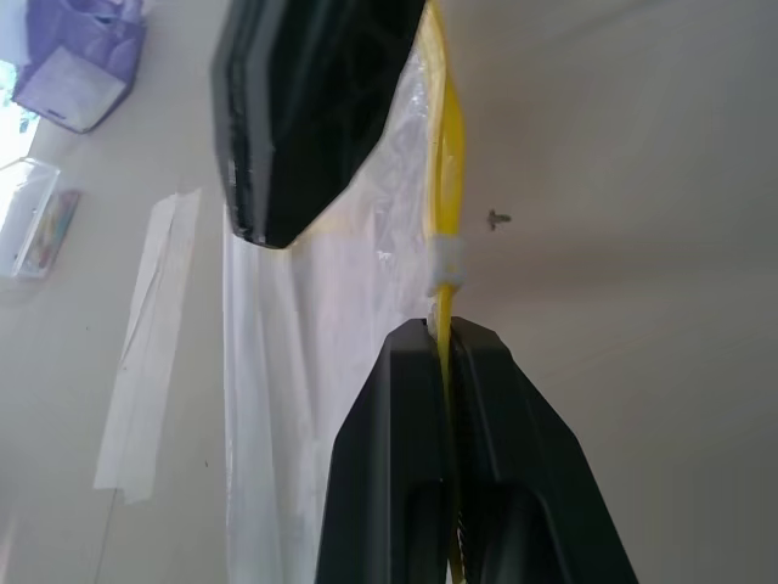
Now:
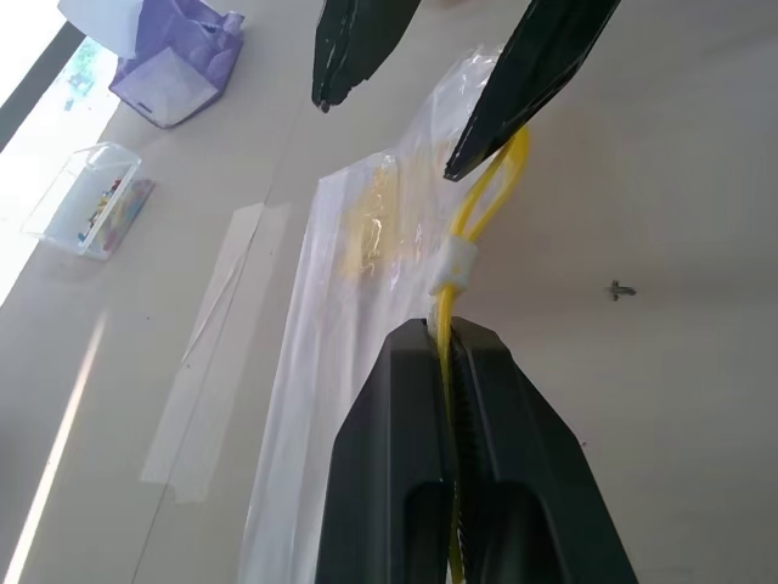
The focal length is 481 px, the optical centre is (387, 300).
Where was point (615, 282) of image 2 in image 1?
[492, 211]
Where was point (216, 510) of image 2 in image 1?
[161, 505]
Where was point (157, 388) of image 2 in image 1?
[100, 396]
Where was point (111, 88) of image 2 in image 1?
[14, 99]
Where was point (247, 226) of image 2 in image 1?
[165, 219]
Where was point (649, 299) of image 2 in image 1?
[525, 223]
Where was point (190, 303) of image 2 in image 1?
[121, 306]
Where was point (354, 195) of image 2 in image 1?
hidden
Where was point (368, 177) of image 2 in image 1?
hidden
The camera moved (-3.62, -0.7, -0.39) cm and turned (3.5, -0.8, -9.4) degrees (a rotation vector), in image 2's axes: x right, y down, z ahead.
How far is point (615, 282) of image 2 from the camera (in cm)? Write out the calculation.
In image 1: (492, 211)
Lens distortion: small
Corrected for the turn = (492, 211) rotated by (-3.5, 0.8, 9.4) degrees = (509, 259)
Shift in x = 509 - 615 = -106 px
Pixels from centre = 509 - 387 = 122 px
Depth = (focal length × move right - pixels from centre × move ahead) / shift = (481 × (-3.62) - 122 × (-0.39)) / (-106) = (-1741.22 - (-47.58)) / (-106) = -1693.64 / (-106) = 16.0 cm
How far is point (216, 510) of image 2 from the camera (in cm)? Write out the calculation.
In image 1: (161, 505)
Lens distortion: small
Corrected for the turn = (161, 505) rotated by (-3.5, 0.8, 9.4) degrees = (130, 499)
Shift in x = 130 - 216 = -86 px
Pixels from centre = 130 - 387 = -257 px
Depth = (focal length × move right - pixels from centre × move ahead) / shift = (481 × (-3.62) - (-257) × (-0.39)) / (-86) = (-1741.22 - 100.23) / (-86) = -1841.45 / (-86) = 21.4 cm
